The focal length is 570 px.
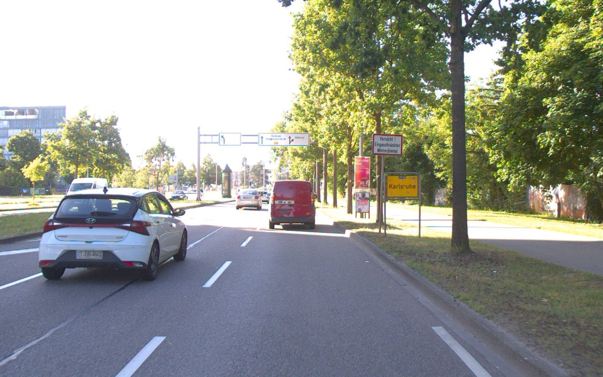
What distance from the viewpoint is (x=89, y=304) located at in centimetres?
743

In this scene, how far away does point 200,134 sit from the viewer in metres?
55.8

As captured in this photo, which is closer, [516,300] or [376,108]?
[516,300]

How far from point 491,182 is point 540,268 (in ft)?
109

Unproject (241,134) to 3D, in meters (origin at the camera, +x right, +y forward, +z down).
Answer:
(-5.87, 55.67, -5.00)

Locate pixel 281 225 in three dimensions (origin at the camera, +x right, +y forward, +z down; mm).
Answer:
(-797, 22997, 1435)

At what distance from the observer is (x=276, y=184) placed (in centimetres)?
2058

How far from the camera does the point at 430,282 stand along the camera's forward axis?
8307 mm

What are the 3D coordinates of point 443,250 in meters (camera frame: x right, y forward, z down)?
(2.86, 11.46, 1.20)

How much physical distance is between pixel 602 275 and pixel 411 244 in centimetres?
512

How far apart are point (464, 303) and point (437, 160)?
3805 centimetres

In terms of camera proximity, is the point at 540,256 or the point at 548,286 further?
the point at 540,256

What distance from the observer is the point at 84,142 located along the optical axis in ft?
197

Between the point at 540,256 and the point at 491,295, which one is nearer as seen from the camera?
the point at 491,295

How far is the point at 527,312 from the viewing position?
6131 millimetres

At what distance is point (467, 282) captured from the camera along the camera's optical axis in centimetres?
814

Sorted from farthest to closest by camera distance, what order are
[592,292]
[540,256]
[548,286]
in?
[540,256] → [548,286] → [592,292]

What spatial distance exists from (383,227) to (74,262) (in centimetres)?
1272

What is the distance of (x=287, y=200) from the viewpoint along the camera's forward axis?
20.5 m

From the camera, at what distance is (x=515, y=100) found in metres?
22.9

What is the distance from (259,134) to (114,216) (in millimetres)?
47777

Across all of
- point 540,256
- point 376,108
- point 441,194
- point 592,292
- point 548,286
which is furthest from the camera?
point 441,194

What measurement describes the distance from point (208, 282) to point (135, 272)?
1207 mm
